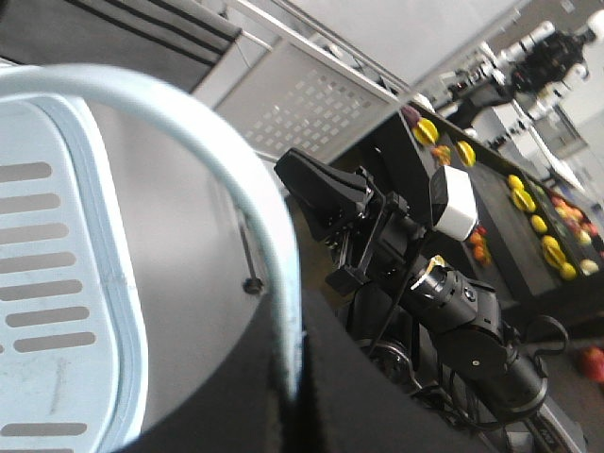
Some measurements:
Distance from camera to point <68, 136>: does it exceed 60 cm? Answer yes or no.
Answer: No
